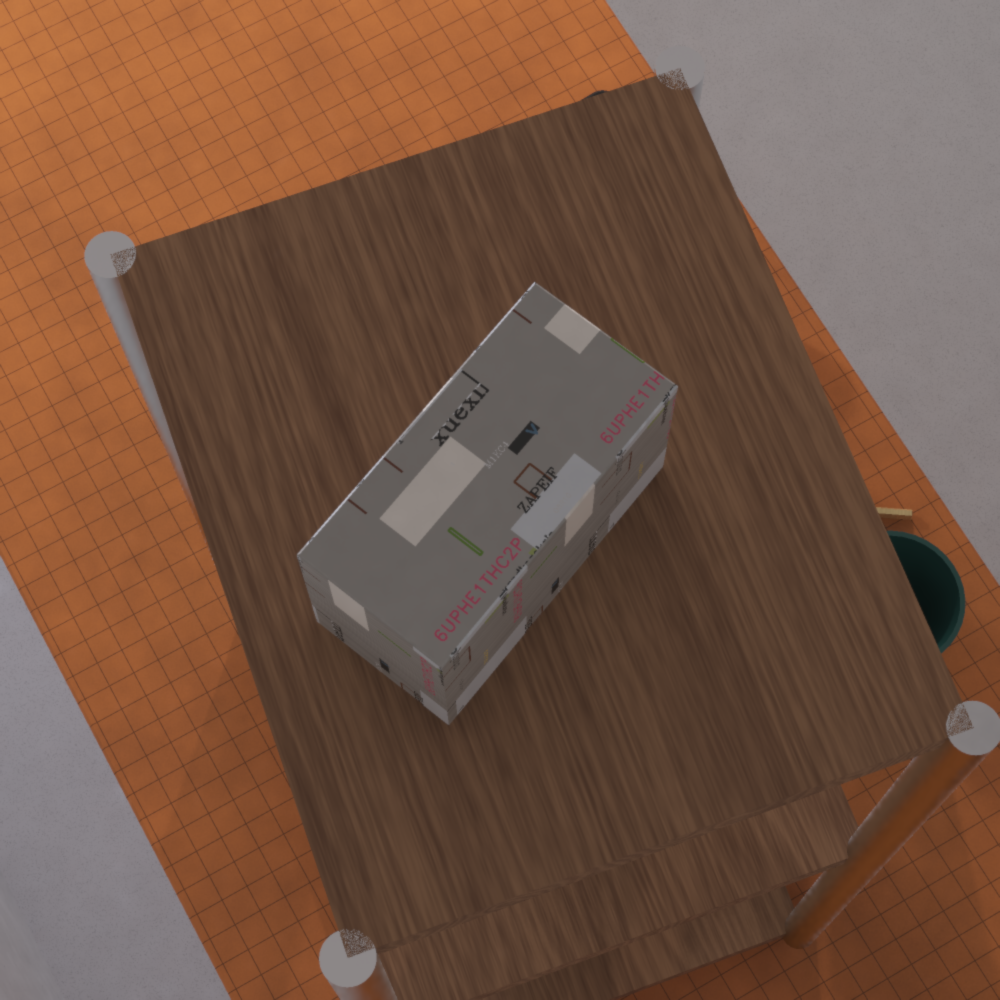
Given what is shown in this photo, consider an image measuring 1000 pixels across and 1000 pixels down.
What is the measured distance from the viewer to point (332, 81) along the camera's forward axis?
144.5 cm

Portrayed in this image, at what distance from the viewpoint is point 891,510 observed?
4.394 feet

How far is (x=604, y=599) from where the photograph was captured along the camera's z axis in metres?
0.797

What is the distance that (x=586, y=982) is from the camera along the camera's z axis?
123.7 centimetres

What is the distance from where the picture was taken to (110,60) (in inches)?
57.11

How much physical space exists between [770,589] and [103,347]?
2.272ft

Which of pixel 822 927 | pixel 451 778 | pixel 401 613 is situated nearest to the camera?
pixel 401 613

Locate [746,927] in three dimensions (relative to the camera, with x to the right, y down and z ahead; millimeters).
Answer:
(139, 242, 1246)

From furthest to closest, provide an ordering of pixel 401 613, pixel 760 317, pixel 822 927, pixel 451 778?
pixel 822 927 > pixel 760 317 > pixel 451 778 > pixel 401 613

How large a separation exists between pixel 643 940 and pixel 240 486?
1.743 ft

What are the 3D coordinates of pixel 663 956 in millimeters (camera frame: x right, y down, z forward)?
(92, 257, 1241)

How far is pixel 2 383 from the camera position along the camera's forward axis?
137.6 centimetres

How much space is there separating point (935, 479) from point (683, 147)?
4.152 ft

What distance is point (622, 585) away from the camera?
79.9cm

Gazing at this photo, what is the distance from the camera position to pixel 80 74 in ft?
4.749

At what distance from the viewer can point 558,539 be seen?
733 mm

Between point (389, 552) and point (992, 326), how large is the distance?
1504mm

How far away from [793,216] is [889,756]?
143.9 cm

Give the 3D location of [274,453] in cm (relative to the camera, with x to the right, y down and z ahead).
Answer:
(-8.4, -1.7, 81.6)

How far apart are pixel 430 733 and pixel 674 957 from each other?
50.7 centimetres

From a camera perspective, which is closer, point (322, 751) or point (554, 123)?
point (322, 751)

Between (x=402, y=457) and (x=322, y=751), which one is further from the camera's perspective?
(x=322, y=751)

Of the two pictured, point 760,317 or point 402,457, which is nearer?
point 402,457
